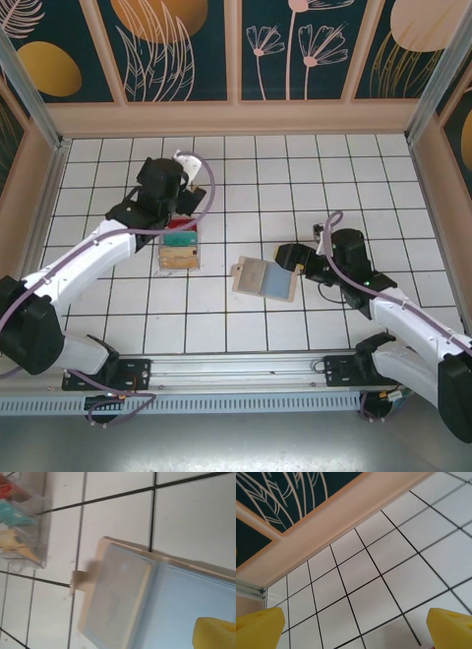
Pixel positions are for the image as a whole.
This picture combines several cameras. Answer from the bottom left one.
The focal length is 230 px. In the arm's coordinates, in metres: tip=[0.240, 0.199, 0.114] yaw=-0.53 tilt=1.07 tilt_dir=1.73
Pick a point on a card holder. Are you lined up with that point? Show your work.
Card holder: at (175, 602)
Where the gripper would land, going straight down: (205, 621)
Gap right in the image: about -0.017 m
Gap up in the image: about 0.013 m
Image right, in the arm's axes = (cos(yaw), sin(yaw)) = (cos(-0.53), sin(-0.53)) = (0.863, -0.506)
Image up, in the arm's axes = (-sin(yaw), cos(yaw)) = (0.506, 0.863)
Move = gap right * image right + gap up * image up = -0.017 * (0.863, -0.506) + 0.013 * (0.506, 0.863) = (-0.008, 0.020) m
Goal = tip + move = (0.240, 0.199) + (-0.008, 0.020) = (0.232, 0.219) m
Distance to move = sqrt((-0.008)^2 + 0.020^2) = 0.022 m
Lined up (within 0.02 m)? 0.022 >= 0.02, so no
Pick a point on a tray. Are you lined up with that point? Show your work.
Tray: at (20, 532)
Where the gripper would land, going straight down: (205, 621)
Gap right in the image: about -0.200 m
Gap up in the image: about 0.109 m
Image right, in the arm's axes = (cos(yaw), sin(yaw)) = (cos(-0.53), sin(-0.53)) = (0.863, -0.506)
Image up, in the arm's axes = (-sin(yaw), cos(yaw)) = (0.506, 0.863)
Move = gap right * image right + gap up * image up = -0.200 * (0.863, -0.506) + 0.109 * (0.506, 0.863) = (-0.117, 0.195) m
Goal = tip + move = (0.240, 0.199) + (-0.117, 0.195) = (0.123, 0.394) m
Distance to move = sqrt((-0.117)^2 + 0.195^2) = 0.227 m
Lined up (within 0.02 m)? 0.227 >= 0.02, so no
